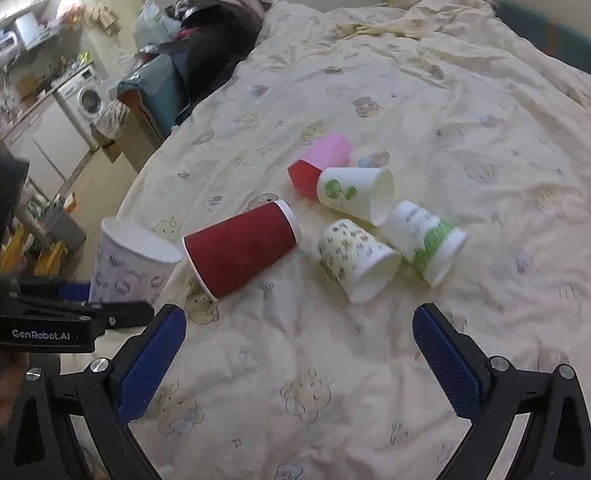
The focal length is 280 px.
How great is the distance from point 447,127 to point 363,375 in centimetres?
40.7

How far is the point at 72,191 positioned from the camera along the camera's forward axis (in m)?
1.804

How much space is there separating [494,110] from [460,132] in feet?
0.468

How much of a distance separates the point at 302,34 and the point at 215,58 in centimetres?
34.7

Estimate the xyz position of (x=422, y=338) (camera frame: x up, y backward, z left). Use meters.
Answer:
(-0.040, -0.099, -0.051)

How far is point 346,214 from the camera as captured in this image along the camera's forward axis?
35.5 cm

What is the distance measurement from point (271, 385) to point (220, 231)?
17.6 cm

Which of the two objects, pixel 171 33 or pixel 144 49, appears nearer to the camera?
pixel 144 49

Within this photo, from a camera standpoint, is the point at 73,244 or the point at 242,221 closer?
the point at 242,221

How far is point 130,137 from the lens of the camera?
32.35 inches

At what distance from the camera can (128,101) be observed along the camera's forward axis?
1.651ft

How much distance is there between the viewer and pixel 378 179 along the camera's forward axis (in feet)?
0.987

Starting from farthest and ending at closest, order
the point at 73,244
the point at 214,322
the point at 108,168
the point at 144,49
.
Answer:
the point at 108,168 → the point at 73,244 → the point at 144,49 → the point at 214,322

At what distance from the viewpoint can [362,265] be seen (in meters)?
0.252

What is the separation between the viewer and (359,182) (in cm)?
30.5

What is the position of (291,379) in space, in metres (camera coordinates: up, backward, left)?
(-0.139, -0.251, 0.004)

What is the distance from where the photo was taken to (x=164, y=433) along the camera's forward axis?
0.725 feet

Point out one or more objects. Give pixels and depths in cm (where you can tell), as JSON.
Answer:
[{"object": "pale yellow quilt", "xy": [466, 118], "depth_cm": 40.2}, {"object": "front-loading washing machine", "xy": [87, 98], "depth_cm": 189.6}, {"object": "teal panel", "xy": [570, 41]}]
